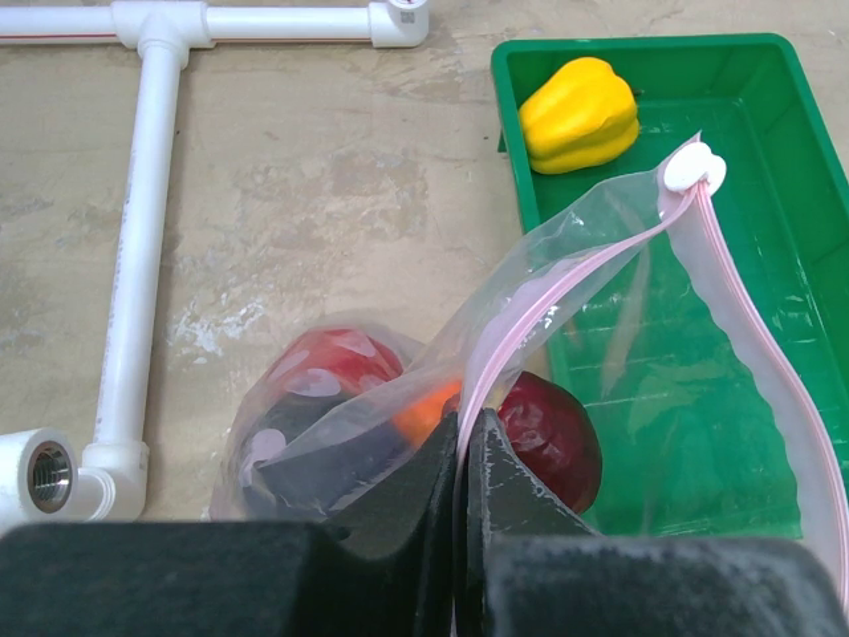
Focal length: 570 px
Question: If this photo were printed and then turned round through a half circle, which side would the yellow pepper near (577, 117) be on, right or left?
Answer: left

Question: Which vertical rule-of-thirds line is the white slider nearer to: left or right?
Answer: right

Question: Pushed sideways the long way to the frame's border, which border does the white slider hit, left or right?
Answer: left

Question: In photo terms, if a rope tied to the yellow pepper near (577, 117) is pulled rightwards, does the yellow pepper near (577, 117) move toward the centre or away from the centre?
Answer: away from the centre

